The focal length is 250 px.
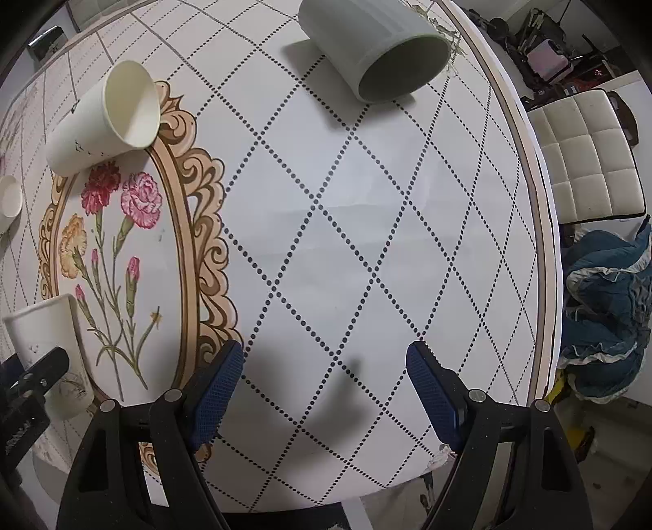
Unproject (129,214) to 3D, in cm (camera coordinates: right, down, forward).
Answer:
(-14.3, -4.6, 13.9)

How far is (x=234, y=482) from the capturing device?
158 mm

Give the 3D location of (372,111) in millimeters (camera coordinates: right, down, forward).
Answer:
(39, -132, 167)

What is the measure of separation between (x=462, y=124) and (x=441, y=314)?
182mm

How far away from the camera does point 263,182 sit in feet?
0.512

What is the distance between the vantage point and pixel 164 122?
14.0 cm

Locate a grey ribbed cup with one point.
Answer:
(375, 49)

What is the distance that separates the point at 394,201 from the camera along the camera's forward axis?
17.2 cm

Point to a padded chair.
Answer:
(587,155)

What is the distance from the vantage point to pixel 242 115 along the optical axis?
0.494 feet

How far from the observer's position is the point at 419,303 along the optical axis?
17.8 cm

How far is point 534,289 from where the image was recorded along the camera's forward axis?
0.206 metres

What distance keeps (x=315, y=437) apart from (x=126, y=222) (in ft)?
0.714

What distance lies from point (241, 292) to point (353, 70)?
0.542ft

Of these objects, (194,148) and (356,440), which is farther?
(356,440)

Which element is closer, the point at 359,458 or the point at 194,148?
the point at 194,148

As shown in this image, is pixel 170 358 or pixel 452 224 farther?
pixel 452 224

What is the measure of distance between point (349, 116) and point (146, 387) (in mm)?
261

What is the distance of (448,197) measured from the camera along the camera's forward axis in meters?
0.180
